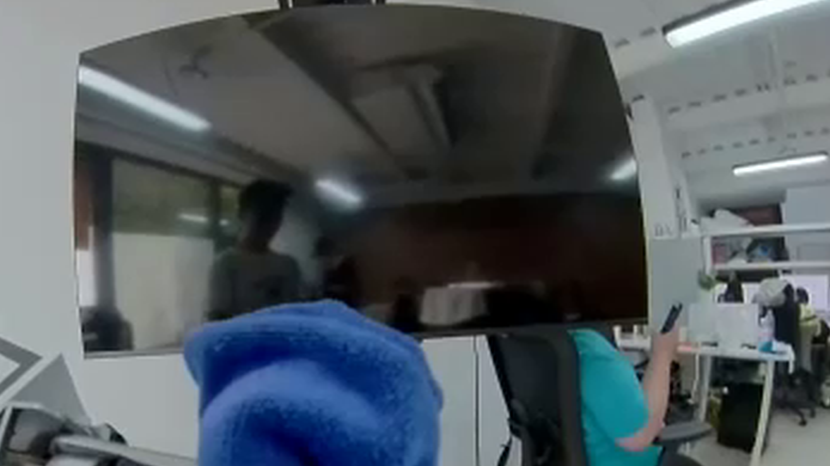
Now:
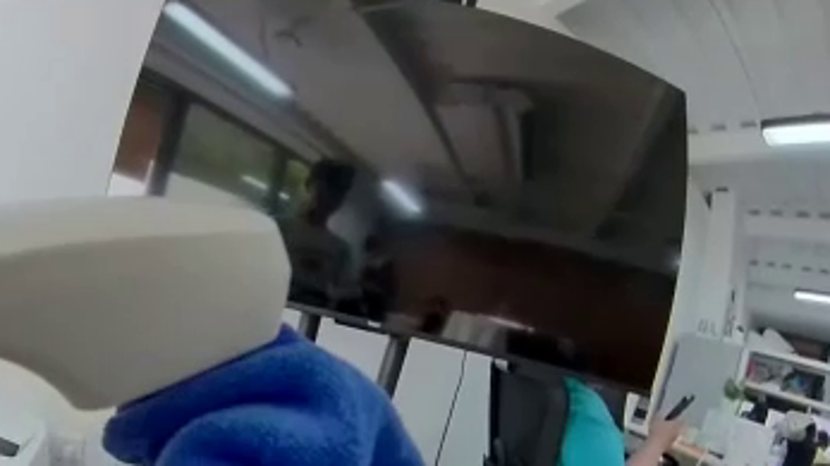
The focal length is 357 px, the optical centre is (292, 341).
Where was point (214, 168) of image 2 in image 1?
[150, 216]
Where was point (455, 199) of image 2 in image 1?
[390, 180]
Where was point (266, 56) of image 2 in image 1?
[176, 95]
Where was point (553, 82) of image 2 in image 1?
[454, 46]
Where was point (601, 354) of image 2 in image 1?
[571, 284]
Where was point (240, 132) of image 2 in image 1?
[170, 178]
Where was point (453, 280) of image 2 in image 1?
[412, 258]
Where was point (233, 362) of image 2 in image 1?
moved
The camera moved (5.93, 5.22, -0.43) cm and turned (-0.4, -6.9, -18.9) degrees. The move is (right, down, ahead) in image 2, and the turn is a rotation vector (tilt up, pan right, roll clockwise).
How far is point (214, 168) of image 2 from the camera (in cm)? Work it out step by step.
In image 1: (150, 216)
Lens distortion: too large to triangulate
Depth: about 65.7 cm
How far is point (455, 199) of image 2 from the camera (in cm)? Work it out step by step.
In image 1: (390, 180)
Lens distortion: too large to triangulate
Depth: about 58.9 cm
